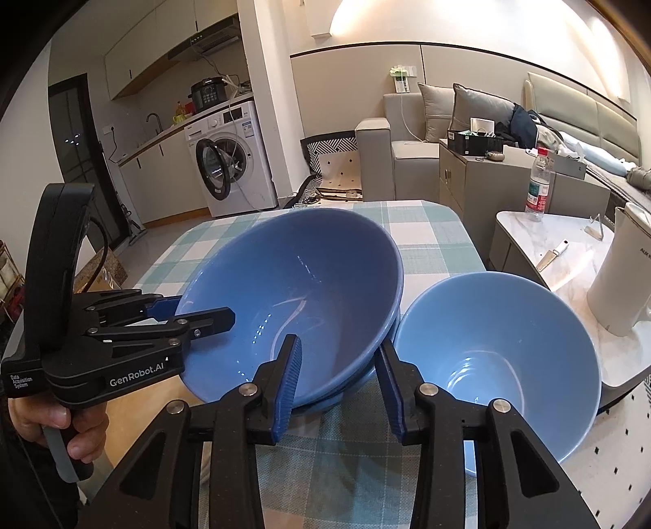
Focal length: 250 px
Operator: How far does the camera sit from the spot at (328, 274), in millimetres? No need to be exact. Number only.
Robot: 208
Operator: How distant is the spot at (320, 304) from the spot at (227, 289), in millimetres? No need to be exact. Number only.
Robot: 82
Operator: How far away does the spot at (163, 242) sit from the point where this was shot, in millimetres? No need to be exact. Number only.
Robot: 1744
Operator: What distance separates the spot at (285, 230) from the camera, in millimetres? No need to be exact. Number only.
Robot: 213
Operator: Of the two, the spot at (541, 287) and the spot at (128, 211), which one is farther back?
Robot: spot at (128, 211)
